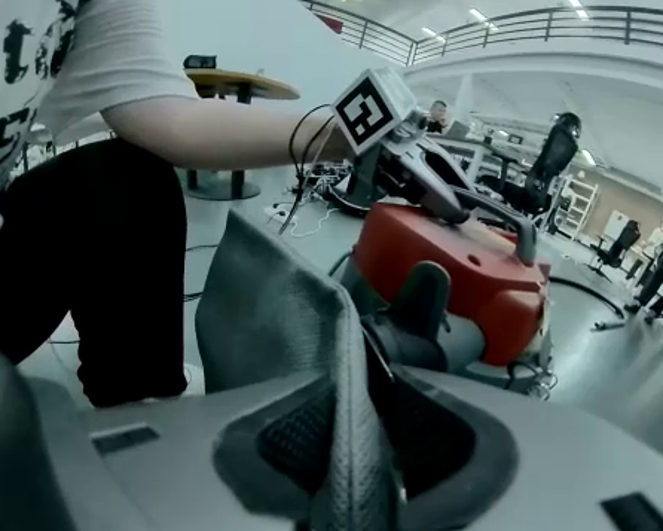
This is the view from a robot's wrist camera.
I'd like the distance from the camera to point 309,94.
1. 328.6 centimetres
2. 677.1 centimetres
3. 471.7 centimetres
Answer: 1.
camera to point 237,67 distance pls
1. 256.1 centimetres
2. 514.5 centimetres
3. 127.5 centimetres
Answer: 1.
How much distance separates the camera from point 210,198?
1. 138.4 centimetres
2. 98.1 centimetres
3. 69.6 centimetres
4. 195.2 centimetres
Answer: 1.
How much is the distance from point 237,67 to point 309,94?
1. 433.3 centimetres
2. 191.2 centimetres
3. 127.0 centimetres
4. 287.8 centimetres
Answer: 3.
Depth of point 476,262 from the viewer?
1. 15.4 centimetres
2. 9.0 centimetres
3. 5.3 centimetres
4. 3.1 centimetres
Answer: 1.
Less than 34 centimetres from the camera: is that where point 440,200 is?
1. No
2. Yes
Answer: 2.
